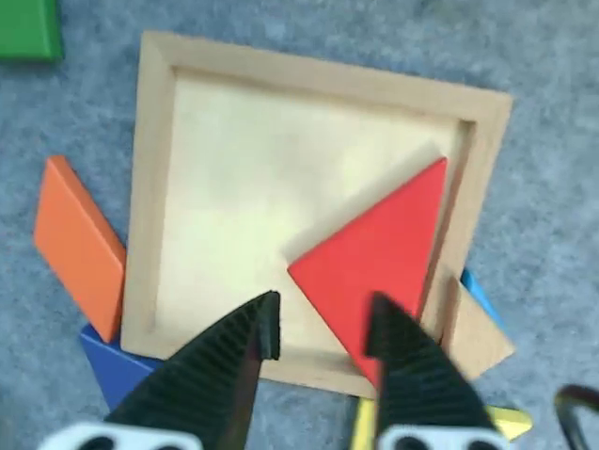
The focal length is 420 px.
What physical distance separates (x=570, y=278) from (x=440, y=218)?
2.24 inches

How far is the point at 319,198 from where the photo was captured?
0.154 m

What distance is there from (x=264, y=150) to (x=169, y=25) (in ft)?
0.171

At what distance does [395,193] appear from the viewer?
0.481 feet

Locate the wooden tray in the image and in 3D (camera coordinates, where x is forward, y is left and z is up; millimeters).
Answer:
(153,186), at (153, 52, 14)

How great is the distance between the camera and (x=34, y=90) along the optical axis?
0.511 ft

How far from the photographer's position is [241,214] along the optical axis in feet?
0.521

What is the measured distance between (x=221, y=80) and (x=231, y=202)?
4.3 cm

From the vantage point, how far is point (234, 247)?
0.162 meters

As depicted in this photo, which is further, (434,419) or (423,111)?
(423,111)

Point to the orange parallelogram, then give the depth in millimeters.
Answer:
(78, 249), 160 millimeters

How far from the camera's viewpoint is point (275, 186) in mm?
155

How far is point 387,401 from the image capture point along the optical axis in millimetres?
83

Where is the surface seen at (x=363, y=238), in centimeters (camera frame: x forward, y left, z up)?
(15.0, -2.3, -0.5)

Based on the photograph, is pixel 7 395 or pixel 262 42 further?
pixel 7 395

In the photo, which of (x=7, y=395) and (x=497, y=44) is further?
(x=7, y=395)

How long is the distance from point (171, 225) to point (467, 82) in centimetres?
11.7

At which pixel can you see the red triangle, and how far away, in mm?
(378, 258), 151 mm

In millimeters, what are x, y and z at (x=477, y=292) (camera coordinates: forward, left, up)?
(153, -65, -24)

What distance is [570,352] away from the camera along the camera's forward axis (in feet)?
0.541
